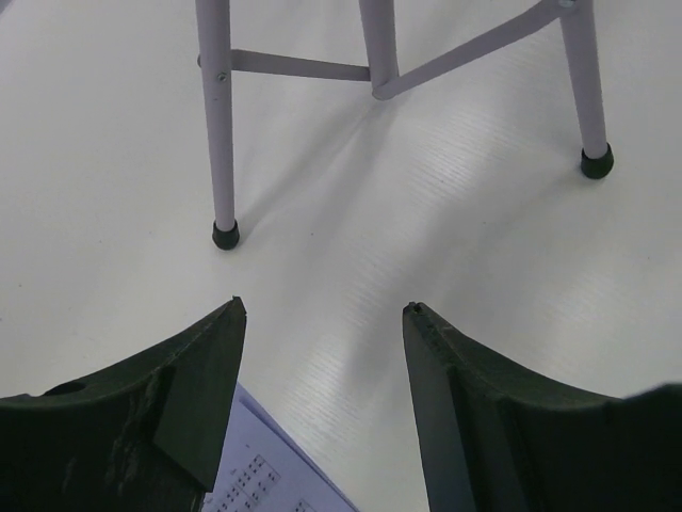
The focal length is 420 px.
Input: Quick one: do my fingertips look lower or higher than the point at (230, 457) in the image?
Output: higher
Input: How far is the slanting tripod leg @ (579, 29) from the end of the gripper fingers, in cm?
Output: 17.2 cm
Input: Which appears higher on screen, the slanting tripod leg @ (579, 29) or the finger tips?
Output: the slanting tripod leg @ (579, 29)
